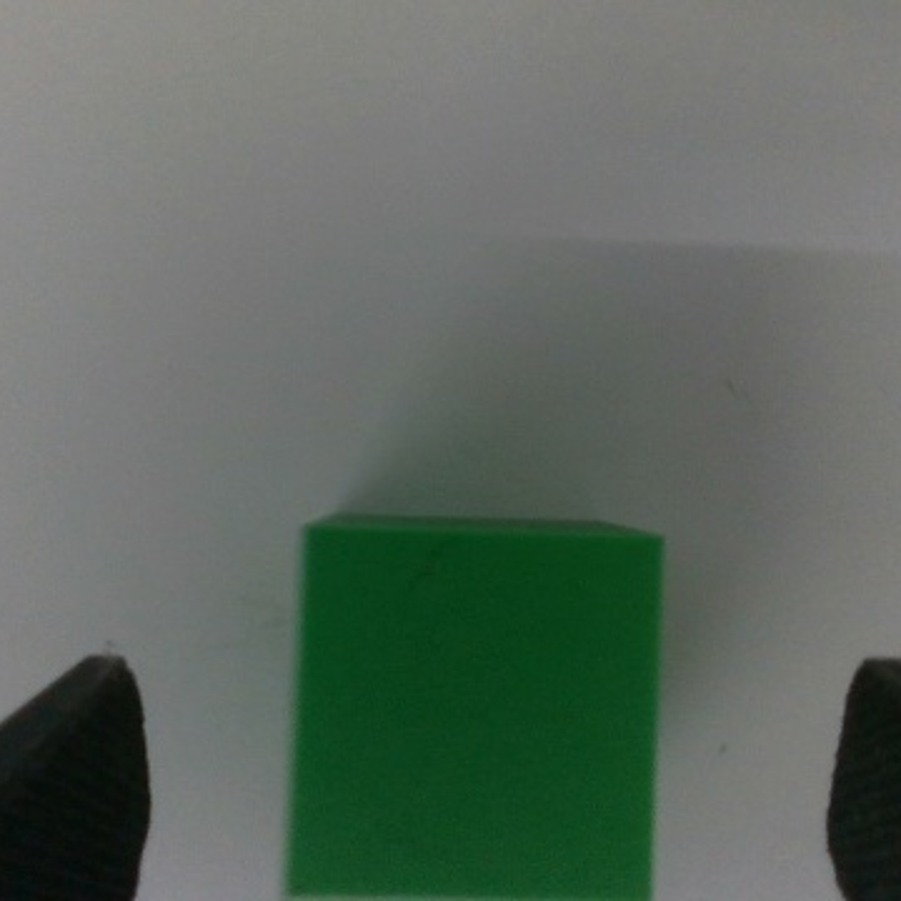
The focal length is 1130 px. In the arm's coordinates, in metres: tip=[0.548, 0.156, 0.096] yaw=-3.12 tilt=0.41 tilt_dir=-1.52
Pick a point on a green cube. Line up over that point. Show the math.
Green cube: at (479, 707)
Spot straight below the gripper: (477, 695)
Error right in the image ~ 0.000 m
Error up in the image ~ -0.001 m
Image right, in the arm's axes = (cos(yaw), sin(yaw)) = (cos(-3.12), sin(-3.12)) = (-1.000, -0.022)
Image up, in the arm's axes = (-sin(yaw), cos(yaw)) = (0.022, -1.000)
Move = error right * image right + error up * image up = 0.000 * (-1.000, -0.022) + (-0.001) * (0.022, -1.000) = (0.000, 0.001) m
Target = tip + move = (0.548, 0.156) + (0.000, 0.001) = (0.548, 0.157) m
Length of the move = sqrt(0.000**2 + 0.001**2) = 0.001 m
Lined up before the move (within 0.02 m)? 0.001 < 0.02, so yes
